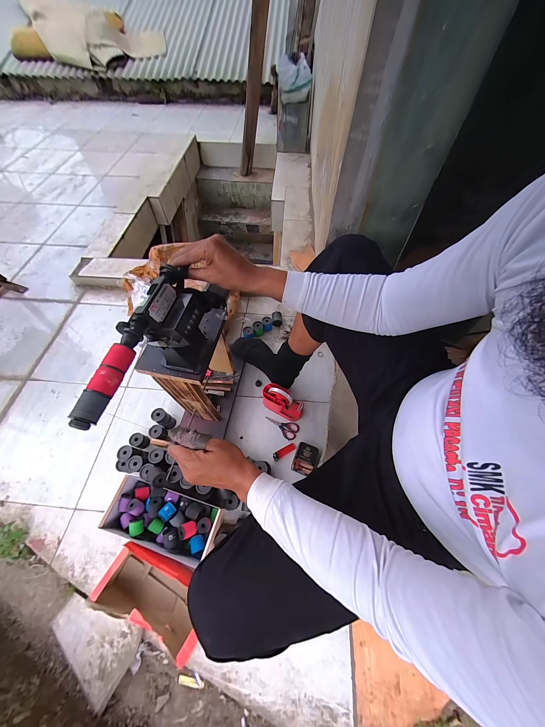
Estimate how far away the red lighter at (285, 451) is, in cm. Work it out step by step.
Edge pixels: (273, 459), (295, 444)
True size: about 8.7 cm
Apparent size = sqrt((295 - 273)^2 + (459 - 444)^2) = 27 px
Focal length: about 240 px
Distance from the camera = focal length * true size / apparent size = 240 * 8.7 / 27 = 77.3 cm
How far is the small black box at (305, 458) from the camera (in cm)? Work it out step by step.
Edge pixels: (311, 445), (301, 474)
True size: about 9.9 cm
Apparent size = sqrt((311 - 301)^2 + (474 - 445)^2) = 31 px
Distance from the camera = focal length * true size / apparent size = 240 * 9.9 / 31 = 76.6 cm
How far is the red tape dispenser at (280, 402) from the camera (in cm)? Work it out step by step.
Edge pixels: (262, 390), (302, 413)
True size: about 16.0 cm
Apparent size = sqrt((302 - 262)^2 + (413 - 390)^2) = 46 px
Distance from the camera = focal length * true size / apparent size = 240 * 16.0 / 46 = 83.5 cm
